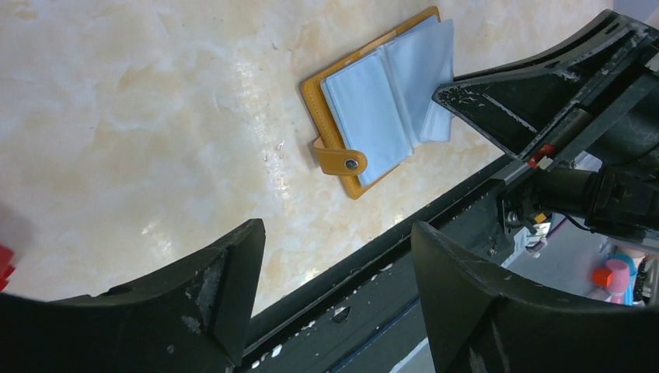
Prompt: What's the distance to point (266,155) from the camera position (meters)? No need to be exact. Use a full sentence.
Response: Relative to the camera, point (266,155) sits at a depth of 0.23 meters.

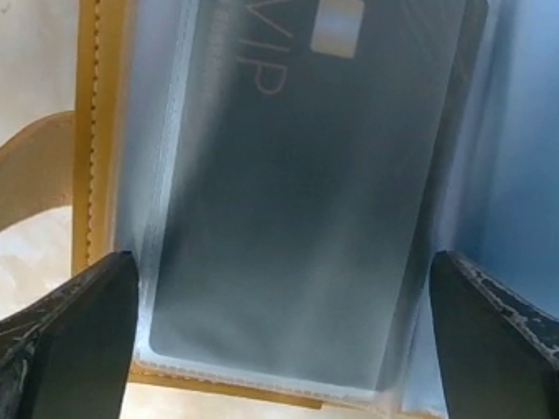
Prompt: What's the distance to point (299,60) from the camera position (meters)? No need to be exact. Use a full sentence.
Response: Relative to the camera, point (299,60) sits at a depth of 0.13 meters.

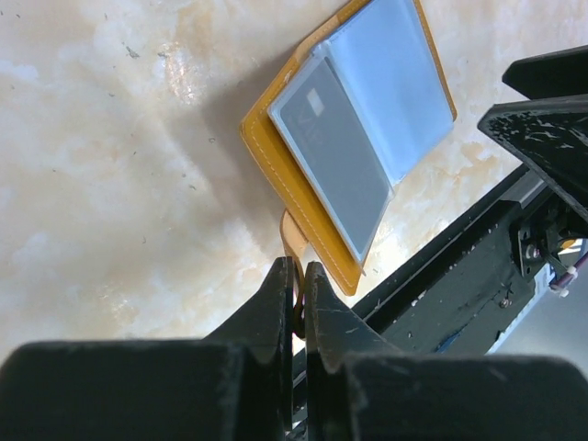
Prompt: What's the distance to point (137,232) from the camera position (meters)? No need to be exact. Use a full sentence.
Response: Relative to the camera, point (137,232) sits at a depth of 0.17 meters.

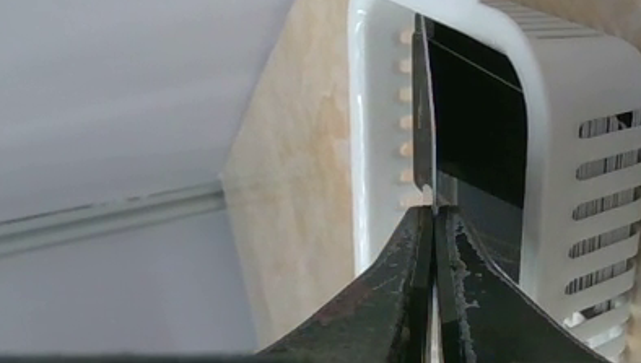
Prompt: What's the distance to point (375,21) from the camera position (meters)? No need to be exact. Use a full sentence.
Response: Relative to the camera, point (375,21) sits at a depth of 0.20 meters.

